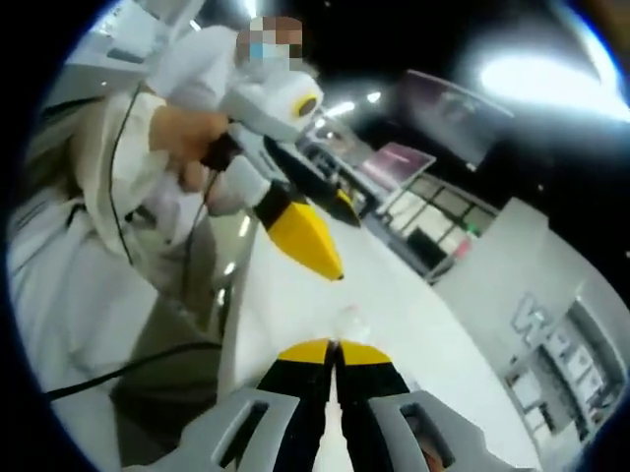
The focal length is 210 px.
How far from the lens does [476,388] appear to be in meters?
0.299

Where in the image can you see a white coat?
(79,226)

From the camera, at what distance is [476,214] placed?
10.046 feet

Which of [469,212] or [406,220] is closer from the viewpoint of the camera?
[469,212]

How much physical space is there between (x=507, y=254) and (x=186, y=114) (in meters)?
3.152

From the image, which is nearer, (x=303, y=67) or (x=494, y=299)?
(x=494, y=299)

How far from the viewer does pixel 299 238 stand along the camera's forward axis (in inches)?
4.90

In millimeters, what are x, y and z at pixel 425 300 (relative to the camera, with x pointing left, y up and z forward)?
(-325, -190, 618)

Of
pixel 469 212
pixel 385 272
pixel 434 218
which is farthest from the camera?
pixel 434 218

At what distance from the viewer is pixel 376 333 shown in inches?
8.48

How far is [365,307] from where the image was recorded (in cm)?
25.3

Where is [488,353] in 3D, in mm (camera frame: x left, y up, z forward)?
(-1857, -1274, 1609)

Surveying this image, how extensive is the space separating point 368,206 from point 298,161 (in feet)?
2.236

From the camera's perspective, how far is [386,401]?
0.174 feet

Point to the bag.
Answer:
[346, 317]

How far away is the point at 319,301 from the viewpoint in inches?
7.39

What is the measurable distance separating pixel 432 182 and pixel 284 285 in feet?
16.272

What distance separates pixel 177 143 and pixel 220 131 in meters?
0.055

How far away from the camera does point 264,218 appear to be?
0.129 m
